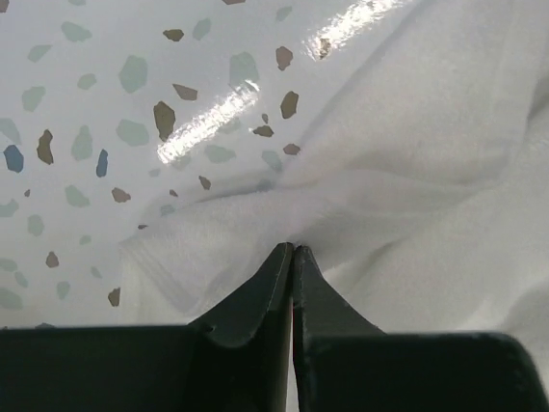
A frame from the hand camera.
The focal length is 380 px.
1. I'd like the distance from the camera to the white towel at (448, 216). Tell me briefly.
About 0.195 m from the camera.
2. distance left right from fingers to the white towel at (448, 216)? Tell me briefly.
Maybe 0.078 m right.
